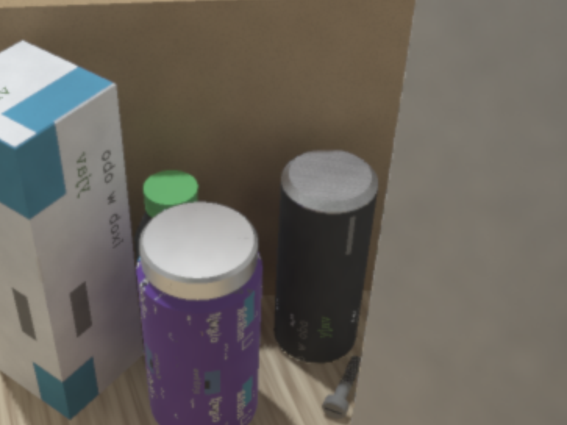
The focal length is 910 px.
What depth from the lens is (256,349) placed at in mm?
498

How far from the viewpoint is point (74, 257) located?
46.9cm

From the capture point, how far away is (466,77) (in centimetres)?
31.9

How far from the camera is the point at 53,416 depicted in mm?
535

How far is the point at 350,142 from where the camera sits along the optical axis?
540 mm

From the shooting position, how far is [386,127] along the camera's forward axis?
1.756 feet

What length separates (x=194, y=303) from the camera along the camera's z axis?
17.56 inches

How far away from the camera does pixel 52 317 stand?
0.474 m

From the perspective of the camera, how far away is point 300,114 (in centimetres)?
52.3
